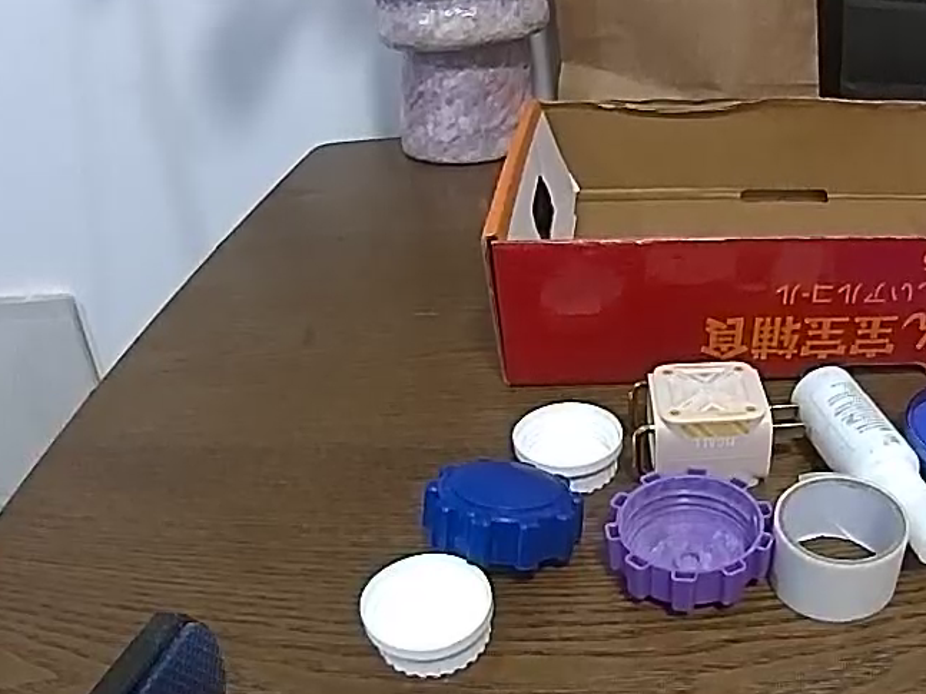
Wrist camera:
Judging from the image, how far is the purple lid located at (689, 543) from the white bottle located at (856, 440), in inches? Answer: Roughly 2.9 inches.
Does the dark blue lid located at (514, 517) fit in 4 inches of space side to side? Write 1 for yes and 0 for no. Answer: 1
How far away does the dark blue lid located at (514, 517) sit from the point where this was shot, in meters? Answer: The camera is 0.273 meters from the dark blue lid located at (514, 517).
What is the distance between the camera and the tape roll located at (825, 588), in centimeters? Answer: Roughly 25.7 centimeters.
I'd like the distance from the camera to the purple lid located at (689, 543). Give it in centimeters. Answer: Close to 27.9 centimeters.
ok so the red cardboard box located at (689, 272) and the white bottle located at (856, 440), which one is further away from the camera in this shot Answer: The red cardboard box is further.
